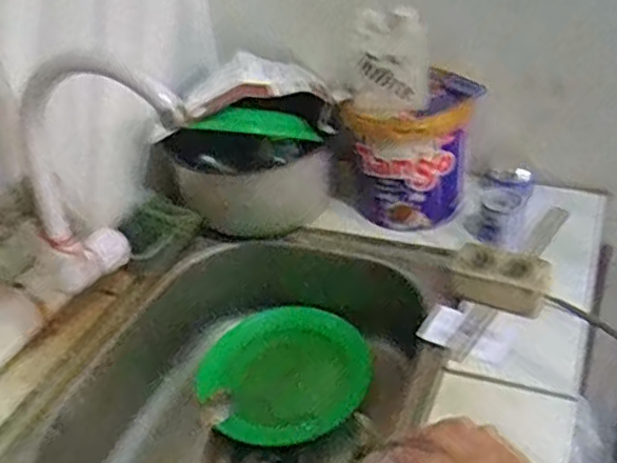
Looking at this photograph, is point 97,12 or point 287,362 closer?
point 97,12

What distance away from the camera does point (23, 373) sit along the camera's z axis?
0.80 m

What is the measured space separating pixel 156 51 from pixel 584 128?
1.925 feet

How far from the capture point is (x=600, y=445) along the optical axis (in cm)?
99.3

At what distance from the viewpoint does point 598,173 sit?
3.197ft

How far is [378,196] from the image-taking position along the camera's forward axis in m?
0.91

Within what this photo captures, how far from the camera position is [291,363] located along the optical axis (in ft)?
3.13

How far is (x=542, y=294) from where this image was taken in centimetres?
76.8

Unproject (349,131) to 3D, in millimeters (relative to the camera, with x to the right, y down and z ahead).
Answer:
(50, -125, 878)

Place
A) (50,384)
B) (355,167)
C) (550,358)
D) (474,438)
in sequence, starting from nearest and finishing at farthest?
(474,438)
(550,358)
(50,384)
(355,167)

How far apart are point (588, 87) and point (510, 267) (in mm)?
286

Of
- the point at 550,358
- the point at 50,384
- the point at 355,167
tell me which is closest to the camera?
the point at 550,358

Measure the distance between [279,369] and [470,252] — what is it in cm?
30.7

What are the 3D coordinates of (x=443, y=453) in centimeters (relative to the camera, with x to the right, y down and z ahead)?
(11.5, 18.8, 60.8)

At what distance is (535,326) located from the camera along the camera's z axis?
0.76 meters

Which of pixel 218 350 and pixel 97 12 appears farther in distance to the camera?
pixel 218 350

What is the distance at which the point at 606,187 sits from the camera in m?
0.97

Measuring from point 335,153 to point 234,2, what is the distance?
0.961 feet

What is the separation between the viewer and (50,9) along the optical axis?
2.551 ft

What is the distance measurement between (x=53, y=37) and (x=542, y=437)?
2.136ft

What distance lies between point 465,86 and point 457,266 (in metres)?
0.23

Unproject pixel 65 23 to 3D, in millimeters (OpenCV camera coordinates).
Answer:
(-269, -231, 799)

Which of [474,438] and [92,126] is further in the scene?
[92,126]
